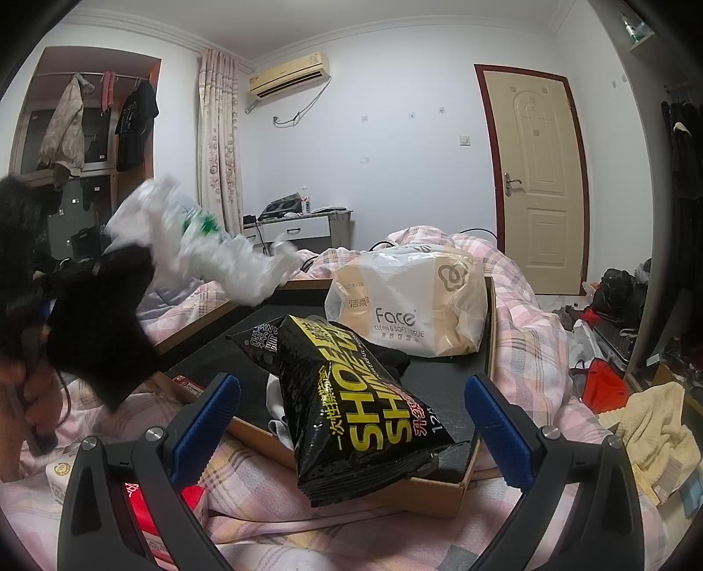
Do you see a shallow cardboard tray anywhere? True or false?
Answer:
True.
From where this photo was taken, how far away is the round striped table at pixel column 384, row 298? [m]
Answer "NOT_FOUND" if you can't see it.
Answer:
NOT_FOUND
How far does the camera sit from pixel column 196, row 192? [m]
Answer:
I'd say 1.91 m.
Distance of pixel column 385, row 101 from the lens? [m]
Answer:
2.01 m or so.
